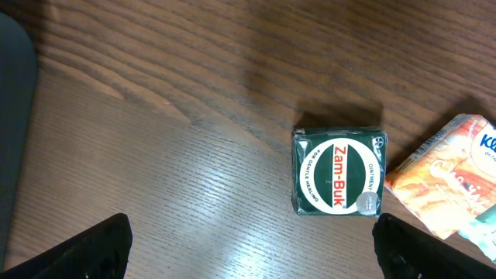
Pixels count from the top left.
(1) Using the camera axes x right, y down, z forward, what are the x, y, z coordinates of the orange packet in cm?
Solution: [12.8, 2.9, 16.7]
